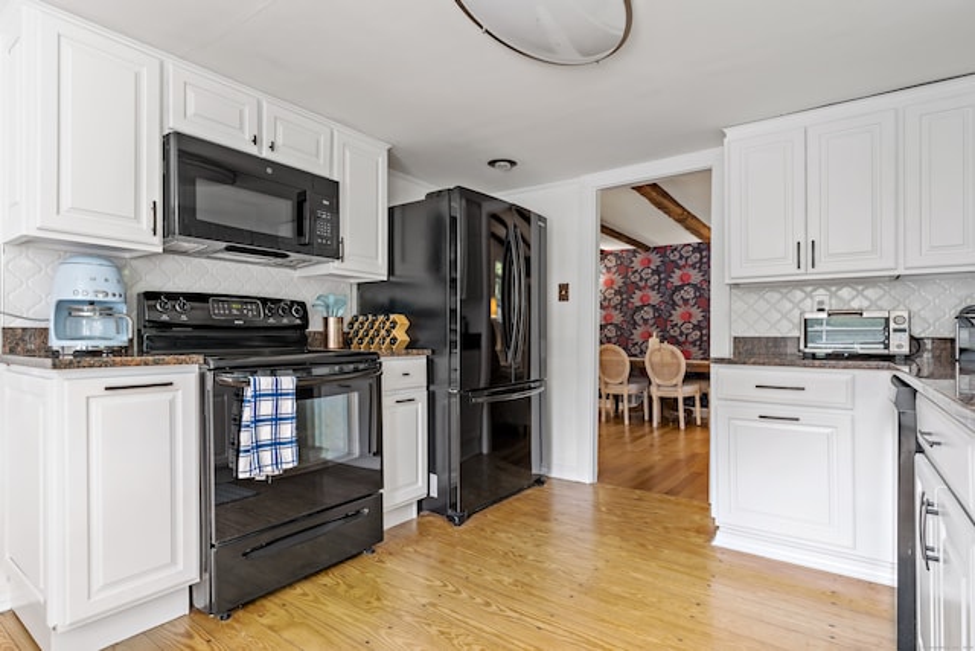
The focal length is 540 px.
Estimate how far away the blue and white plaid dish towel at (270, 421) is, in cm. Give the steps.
Edges: (266, 375), (265, 479)
Real size ~ 39.0 cm
Size in the image = sqrt((266 - 265)**2 + (479 - 375)**2) = 104 px
Depth = focal length * real size / size in the image = 540 * 39.0 / 104 = 202.5 cm
